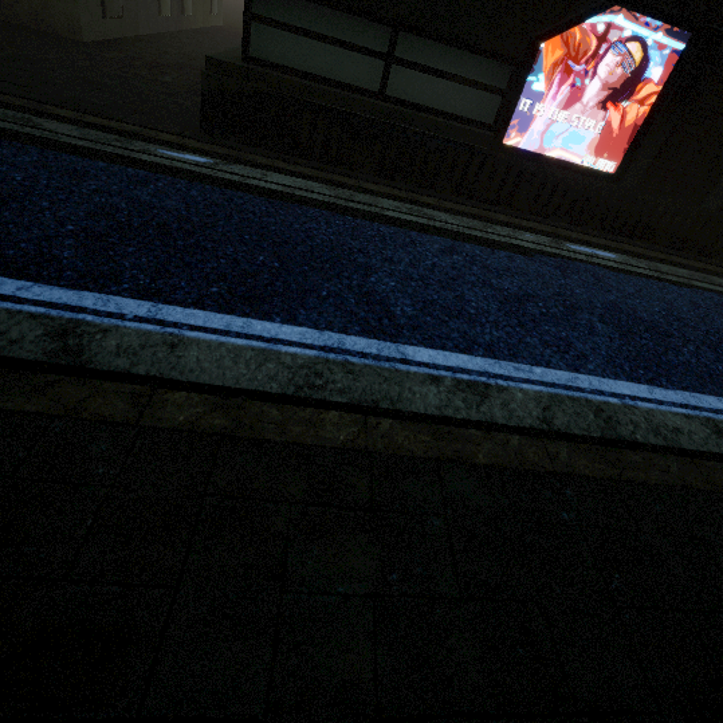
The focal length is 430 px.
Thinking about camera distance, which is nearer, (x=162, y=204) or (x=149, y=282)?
(x=149, y=282)

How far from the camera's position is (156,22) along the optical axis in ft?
39.5

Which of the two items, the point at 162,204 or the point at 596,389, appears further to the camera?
the point at 162,204

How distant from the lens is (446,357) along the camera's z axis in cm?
346

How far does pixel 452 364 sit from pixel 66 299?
9.16ft

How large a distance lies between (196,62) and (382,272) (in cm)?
966

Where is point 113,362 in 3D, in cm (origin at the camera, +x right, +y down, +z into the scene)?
(-151, 0, 272)

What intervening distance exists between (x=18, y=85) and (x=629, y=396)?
8482 mm

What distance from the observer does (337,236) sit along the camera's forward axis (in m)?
4.72

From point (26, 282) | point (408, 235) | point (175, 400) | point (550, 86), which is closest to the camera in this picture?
point (175, 400)

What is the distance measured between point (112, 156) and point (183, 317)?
10.5 ft

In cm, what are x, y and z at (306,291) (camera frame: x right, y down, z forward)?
(-47, -62, 374)

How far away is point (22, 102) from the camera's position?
556 cm

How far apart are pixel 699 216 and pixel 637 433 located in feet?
19.9

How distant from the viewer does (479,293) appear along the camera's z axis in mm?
4461

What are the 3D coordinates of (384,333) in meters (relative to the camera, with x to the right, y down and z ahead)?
(0.19, -0.24, 3.53)

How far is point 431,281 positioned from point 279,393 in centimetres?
229

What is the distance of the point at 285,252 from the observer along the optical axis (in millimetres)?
4176

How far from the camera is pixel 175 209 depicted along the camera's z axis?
4.33 m

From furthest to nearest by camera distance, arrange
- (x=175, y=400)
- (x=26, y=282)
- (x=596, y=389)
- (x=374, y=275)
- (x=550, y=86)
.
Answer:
(x=550, y=86), (x=374, y=275), (x=596, y=389), (x=26, y=282), (x=175, y=400)

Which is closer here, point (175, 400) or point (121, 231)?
point (175, 400)

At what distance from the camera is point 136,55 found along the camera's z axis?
30.1 ft

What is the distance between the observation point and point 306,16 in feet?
18.2
